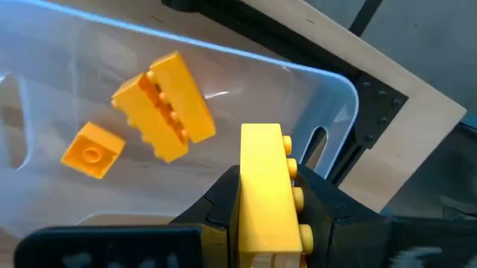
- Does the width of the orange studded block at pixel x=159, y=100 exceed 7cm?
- no
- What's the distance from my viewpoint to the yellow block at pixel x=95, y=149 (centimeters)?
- ~18.6cm
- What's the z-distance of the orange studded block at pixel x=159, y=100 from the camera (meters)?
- ~0.176m
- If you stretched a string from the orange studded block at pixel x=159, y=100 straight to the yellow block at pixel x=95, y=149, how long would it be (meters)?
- ~0.066m
